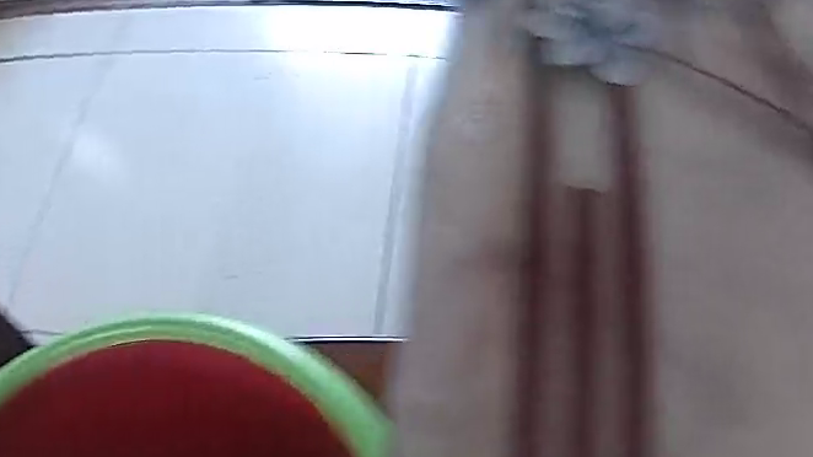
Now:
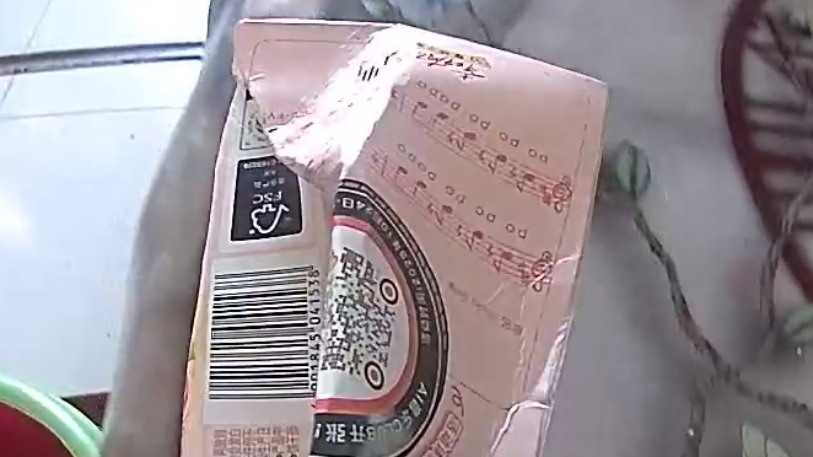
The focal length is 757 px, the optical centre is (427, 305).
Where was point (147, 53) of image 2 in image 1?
out of view
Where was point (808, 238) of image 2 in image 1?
out of view
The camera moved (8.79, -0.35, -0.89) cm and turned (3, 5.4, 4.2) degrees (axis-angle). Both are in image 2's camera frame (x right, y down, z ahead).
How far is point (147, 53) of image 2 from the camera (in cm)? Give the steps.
Match in image 1: out of view, so can't triangulate
Depth ≈ 138.0 cm
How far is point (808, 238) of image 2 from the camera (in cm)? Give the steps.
Match in image 1: out of view, so can't triangulate
Depth ≈ 29.4 cm
